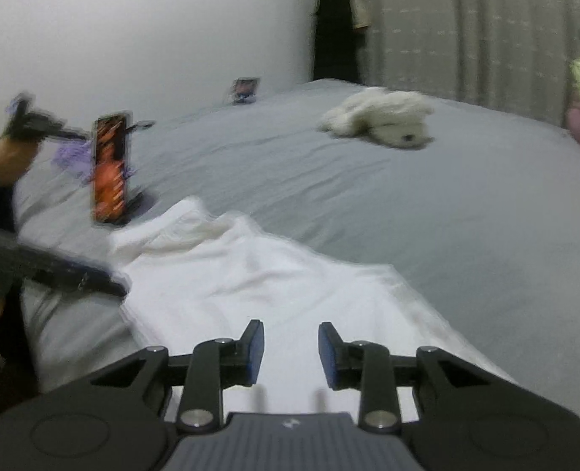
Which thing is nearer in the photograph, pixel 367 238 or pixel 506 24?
pixel 367 238

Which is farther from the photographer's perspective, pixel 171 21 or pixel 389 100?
pixel 171 21

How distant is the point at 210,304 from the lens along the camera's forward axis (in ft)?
0.821

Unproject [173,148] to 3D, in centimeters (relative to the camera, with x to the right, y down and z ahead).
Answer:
(-28.2, -21.5, 70.7)

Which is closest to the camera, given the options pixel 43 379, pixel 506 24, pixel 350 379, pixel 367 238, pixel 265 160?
pixel 350 379

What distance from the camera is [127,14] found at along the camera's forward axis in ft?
4.193

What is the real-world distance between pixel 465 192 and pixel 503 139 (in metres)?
0.478

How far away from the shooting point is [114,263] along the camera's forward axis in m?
0.303

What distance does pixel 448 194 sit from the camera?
407 mm

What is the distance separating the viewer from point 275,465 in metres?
0.040

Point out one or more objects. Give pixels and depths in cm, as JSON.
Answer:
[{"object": "plain white wall", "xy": [139, 36], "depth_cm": 139.5}]

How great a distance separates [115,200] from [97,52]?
1522 millimetres

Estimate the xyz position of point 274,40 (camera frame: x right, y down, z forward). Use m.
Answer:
(-0.119, -1.516, 2.090)

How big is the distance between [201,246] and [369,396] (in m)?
0.279

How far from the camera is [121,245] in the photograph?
0.308 meters

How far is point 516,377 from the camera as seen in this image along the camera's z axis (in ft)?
0.529

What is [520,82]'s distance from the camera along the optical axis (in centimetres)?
161.7

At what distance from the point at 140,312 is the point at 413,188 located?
382mm
